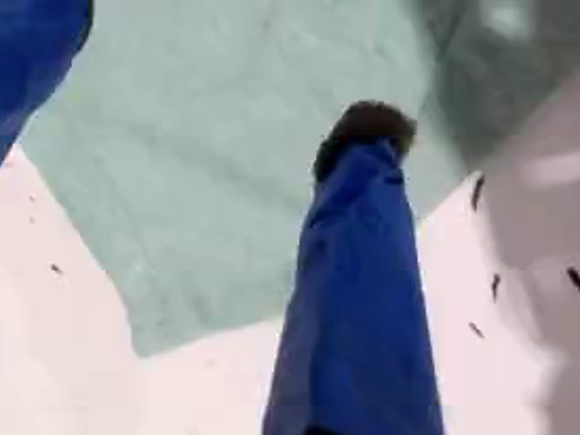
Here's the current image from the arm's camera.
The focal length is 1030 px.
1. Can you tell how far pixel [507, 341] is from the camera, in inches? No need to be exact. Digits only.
12
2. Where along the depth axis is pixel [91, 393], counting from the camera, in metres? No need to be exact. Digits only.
0.40
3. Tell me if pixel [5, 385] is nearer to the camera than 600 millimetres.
Yes.
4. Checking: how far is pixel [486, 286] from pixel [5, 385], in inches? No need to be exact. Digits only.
8
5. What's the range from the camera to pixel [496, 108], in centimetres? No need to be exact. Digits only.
26
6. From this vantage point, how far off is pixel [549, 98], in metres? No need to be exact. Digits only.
0.26
